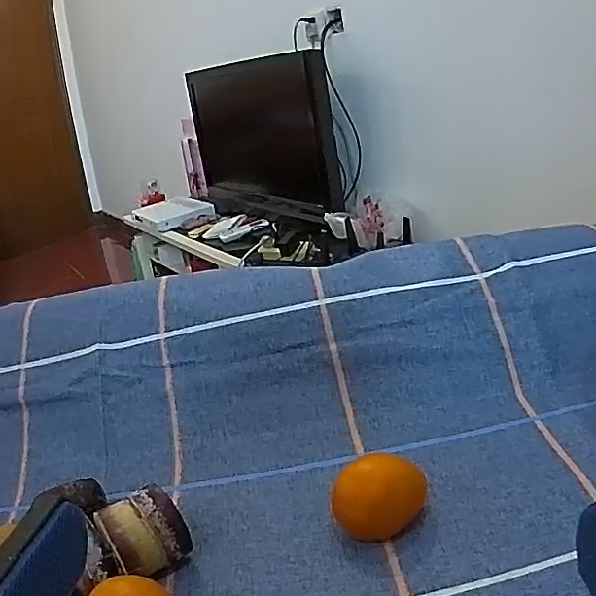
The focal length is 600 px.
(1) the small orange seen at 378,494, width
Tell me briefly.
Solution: The breadth of the small orange seen at 378,494 is about 3.7 centimetres.
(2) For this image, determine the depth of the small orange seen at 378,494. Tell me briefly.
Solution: The camera is separated from the small orange seen at 378,494 by 22.2 centimetres.
